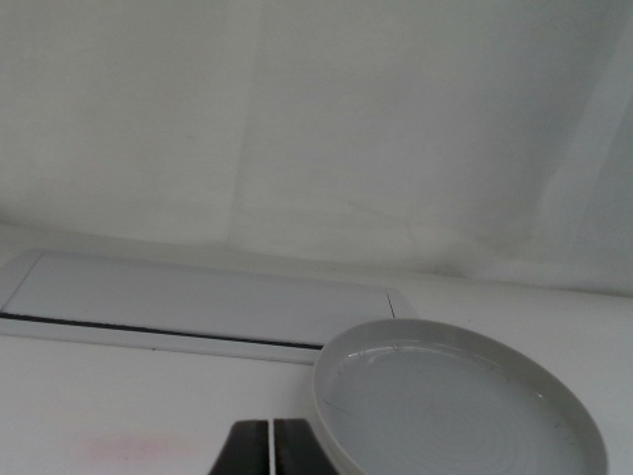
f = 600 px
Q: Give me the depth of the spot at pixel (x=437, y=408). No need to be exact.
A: Approximately 40 cm
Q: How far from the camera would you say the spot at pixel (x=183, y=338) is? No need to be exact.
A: Approximately 42 cm
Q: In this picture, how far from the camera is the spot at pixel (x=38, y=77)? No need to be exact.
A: Approximately 48 cm
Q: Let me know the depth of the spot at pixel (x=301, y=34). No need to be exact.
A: Approximately 47 cm
